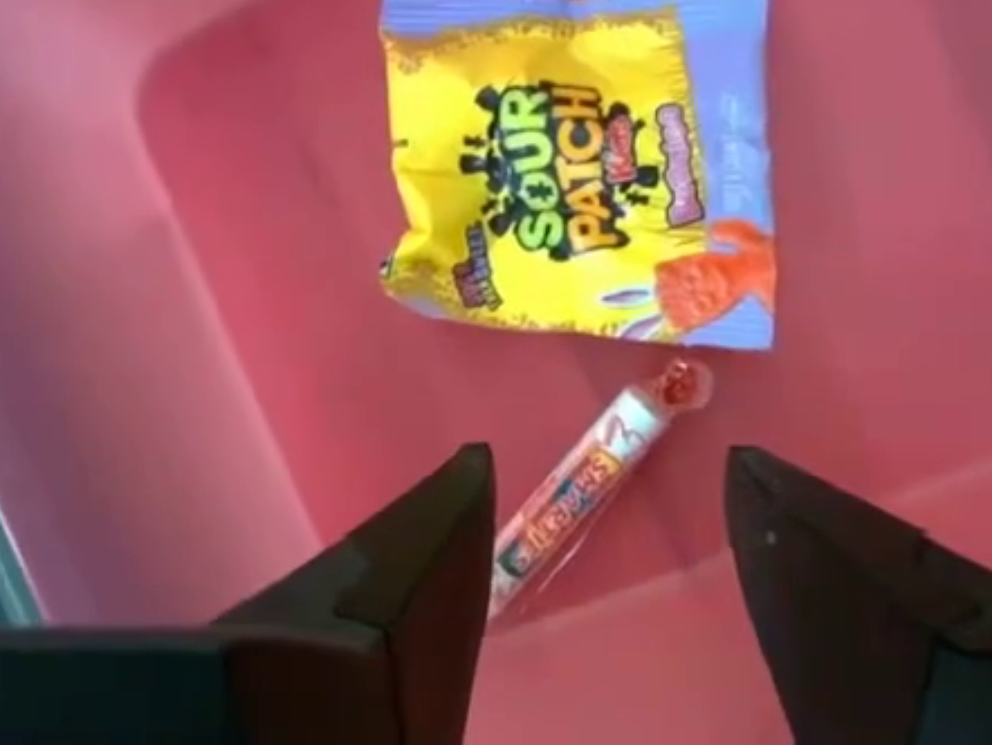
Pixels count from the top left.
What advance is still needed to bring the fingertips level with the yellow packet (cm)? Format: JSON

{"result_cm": 5.8}

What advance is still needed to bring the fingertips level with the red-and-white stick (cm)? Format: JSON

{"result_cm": 4.8}

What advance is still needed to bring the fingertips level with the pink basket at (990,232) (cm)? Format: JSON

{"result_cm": 5.6}

